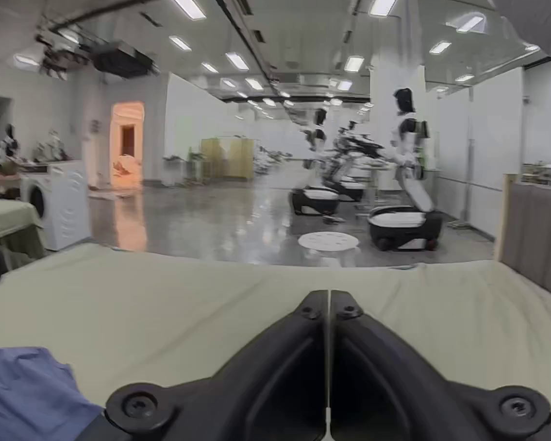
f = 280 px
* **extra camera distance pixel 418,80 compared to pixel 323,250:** 1.69 meters
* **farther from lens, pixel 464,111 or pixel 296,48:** Pixel 296,48
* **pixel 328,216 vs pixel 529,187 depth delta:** 2.92 meters
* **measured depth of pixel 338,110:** 7.72 meters
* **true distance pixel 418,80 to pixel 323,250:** 3.11 meters
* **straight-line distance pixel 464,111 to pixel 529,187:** 2.72 meters
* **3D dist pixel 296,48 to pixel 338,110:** 2.56 meters
